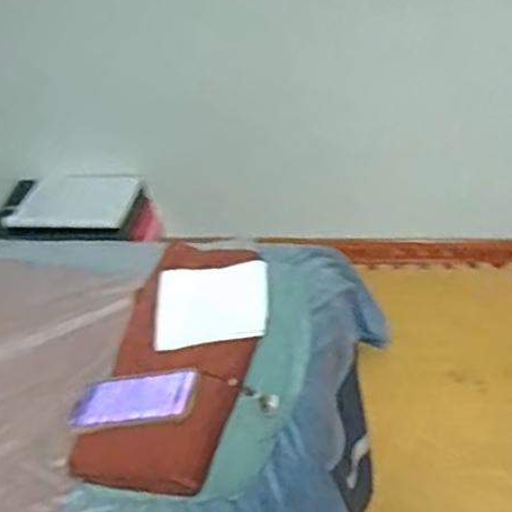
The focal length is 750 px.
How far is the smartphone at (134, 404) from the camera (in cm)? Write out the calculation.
Opposite edges: (74, 408), (193, 393)
Physical span across the line of sight ≈ 15.0 cm
Apparent span = √((193 - 74)² + (408 - 393)²) = 120 px
Distance from the camera = focal length · physical span / apparent span = 750 · 15.0 / 120 = 93.8 cm
